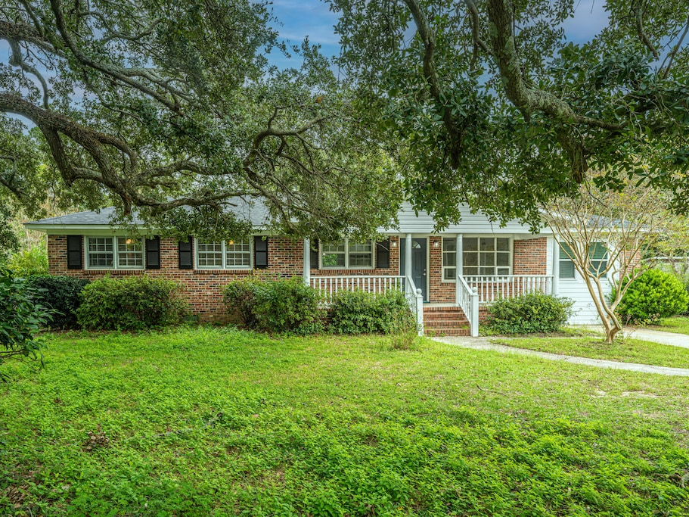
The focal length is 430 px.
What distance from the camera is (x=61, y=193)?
447 inches

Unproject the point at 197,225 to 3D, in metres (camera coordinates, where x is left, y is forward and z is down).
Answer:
(3.26, 9.43, -0.74)

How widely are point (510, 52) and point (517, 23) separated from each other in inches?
87.9

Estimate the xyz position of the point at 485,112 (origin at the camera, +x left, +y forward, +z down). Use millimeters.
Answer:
(-1310, 4040, -1356)

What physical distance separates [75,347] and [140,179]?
4.51m

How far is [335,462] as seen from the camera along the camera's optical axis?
4.10 metres

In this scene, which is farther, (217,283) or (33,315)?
(217,283)

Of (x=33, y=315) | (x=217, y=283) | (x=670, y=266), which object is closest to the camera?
(x=33, y=315)

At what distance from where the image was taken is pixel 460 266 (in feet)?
44.6

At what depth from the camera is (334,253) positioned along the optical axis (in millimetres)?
14449

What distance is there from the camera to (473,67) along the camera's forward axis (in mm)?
4911

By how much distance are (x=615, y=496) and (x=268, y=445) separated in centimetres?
313

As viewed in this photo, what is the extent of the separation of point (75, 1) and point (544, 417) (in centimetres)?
896

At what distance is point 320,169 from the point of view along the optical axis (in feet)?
26.7

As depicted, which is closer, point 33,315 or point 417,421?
point 33,315

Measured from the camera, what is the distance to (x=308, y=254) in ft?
41.8

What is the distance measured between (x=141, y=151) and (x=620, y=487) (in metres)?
9.21

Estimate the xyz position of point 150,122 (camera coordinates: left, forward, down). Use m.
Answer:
(2.87, 6.30, -2.01)

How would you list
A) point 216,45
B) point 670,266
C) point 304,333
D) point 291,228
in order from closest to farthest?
1. point 216,45
2. point 291,228
3. point 304,333
4. point 670,266

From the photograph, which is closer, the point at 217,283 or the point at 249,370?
the point at 249,370

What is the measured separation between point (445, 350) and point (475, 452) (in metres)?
5.11

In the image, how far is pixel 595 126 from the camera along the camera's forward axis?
12.8ft

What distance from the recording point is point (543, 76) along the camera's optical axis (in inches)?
207
